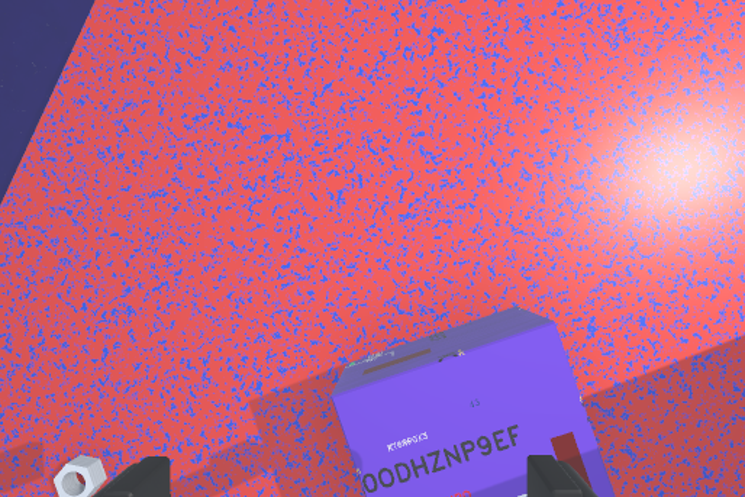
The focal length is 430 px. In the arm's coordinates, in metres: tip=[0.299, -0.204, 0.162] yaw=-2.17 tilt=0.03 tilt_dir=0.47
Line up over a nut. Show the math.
Nut: pixel (74, 486)
Spot straight below the gripper: (367, 401)
Gap right in the image ≈ -0.162 m
Gap up in the image ≈ -0.062 m
Image right, in the arm's axes = (cos(yaw), sin(yaw)) = (cos(-2.17), sin(-2.17)) = (-0.564, -0.826)
Image up, in the arm's axes = (-sin(yaw), cos(yaw)) = (0.826, -0.564)
Move = gap right · image right + gap up · image up = -0.162 · (-0.564, -0.826) + (-0.062) · (0.826, -0.564) = (0.040, 0.169) m
Target = tip + move = (0.299, -0.204) + (0.040, 0.169) = (0.339, -0.035) m
Length of the move = √(0.040² + 0.169²) = 0.174 m
Already lined up (within 0.02 m)? 0.174 ≥ 0.02, so no
